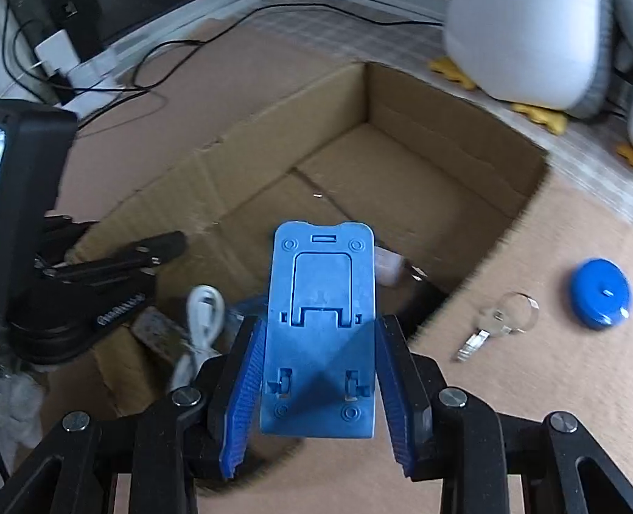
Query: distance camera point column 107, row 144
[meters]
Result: 0.343 meters
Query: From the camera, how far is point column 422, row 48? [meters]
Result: 0.375 meters
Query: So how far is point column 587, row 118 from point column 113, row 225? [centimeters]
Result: 43.3 centimeters
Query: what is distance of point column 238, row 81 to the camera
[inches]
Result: 14.5 inches
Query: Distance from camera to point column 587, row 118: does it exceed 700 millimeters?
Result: no
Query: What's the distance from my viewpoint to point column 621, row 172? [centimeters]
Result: 25.6 centimeters
